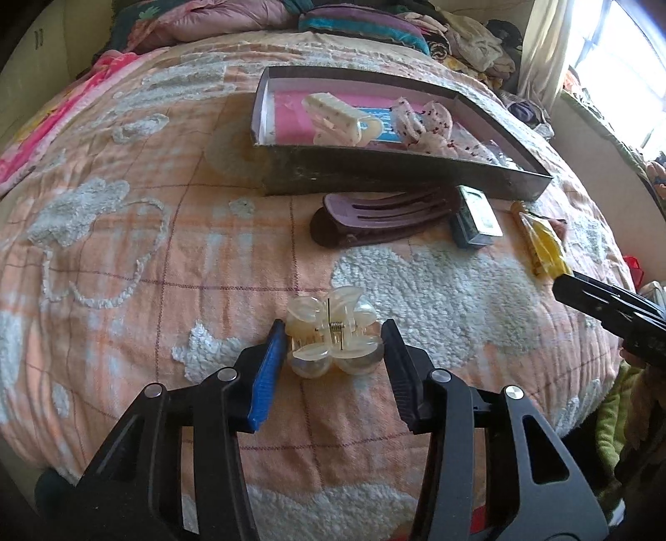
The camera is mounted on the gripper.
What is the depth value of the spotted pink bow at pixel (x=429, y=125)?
~0.212 m.
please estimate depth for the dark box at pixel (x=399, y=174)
~0.169 m.
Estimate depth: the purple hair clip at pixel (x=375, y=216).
~0.154 m.
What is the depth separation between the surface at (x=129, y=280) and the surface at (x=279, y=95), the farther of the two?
~0.151 m.
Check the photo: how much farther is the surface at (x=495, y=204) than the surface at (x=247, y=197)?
~0.047 m.
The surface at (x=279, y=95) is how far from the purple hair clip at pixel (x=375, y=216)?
~0.233 m.
